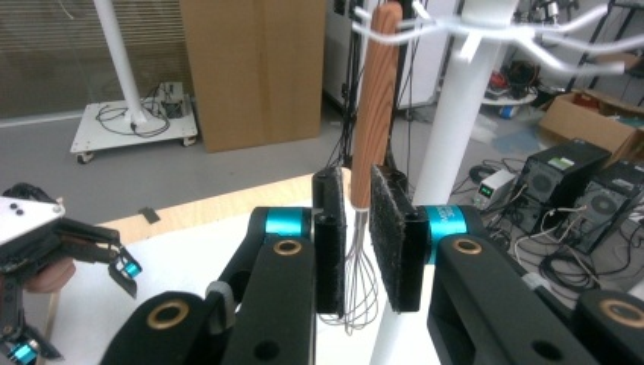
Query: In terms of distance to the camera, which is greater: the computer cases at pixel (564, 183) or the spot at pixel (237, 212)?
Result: The computer cases at pixel (564, 183) is farther.
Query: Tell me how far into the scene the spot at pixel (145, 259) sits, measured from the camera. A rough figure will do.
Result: I'd say 55 centimetres.
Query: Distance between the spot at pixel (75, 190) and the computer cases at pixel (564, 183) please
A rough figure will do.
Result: The distance is about 226 centimetres.
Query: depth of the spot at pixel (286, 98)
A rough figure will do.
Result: About 196 centimetres from the camera.
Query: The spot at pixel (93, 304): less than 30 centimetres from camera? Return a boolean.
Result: false
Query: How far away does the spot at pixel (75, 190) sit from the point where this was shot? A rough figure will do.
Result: The spot at pixel (75, 190) sits about 164 centimetres away.
